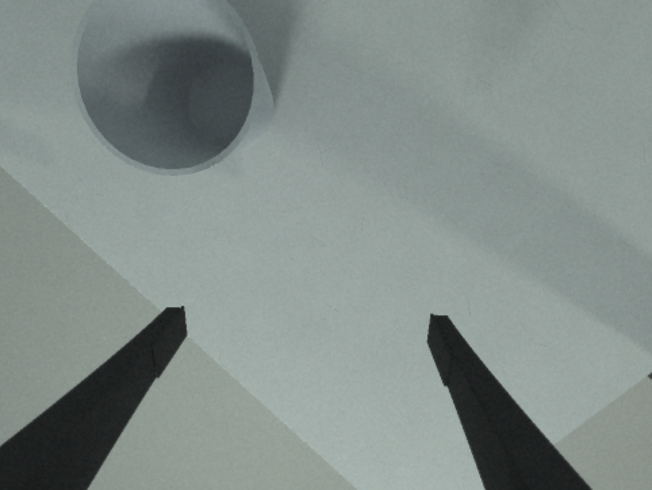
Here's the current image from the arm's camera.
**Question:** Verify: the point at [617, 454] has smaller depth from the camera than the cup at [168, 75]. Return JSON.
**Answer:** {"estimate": false}

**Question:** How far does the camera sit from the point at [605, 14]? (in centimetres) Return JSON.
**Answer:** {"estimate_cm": 22}

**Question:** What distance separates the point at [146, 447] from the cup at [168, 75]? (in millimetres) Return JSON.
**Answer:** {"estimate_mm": 1265}

